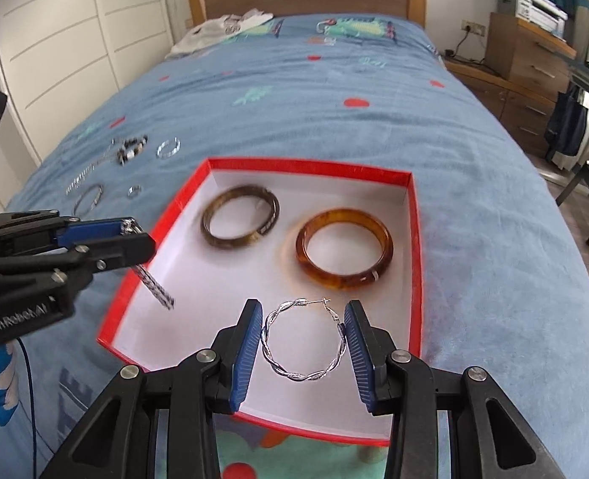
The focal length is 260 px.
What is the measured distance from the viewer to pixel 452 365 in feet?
0.443

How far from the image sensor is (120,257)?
0.381 feet

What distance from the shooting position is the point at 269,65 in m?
0.600

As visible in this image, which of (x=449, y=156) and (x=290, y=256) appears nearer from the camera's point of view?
(x=290, y=256)

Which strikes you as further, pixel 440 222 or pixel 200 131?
pixel 200 131

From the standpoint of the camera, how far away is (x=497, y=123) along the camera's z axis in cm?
38.0

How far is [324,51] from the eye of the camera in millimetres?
689

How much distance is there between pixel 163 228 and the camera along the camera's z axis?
20.7 centimetres

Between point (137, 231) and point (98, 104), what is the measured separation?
159.0 centimetres

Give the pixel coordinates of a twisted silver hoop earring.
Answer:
[304,343]

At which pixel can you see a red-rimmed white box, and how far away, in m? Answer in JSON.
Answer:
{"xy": [415, 247], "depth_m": 0.163}

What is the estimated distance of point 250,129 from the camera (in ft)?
1.148

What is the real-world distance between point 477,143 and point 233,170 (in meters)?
0.336

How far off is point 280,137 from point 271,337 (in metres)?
0.253

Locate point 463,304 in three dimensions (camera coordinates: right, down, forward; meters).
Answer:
(0.124, 0.048, 0.158)

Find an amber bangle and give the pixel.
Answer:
(344, 250)

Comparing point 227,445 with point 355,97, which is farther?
point 355,97

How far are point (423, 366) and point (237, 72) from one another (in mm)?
729

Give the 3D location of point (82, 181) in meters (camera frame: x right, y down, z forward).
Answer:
(-0.378, -0.103, 0.343)

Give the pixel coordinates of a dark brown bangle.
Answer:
(240, 223)

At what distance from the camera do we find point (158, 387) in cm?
6.2
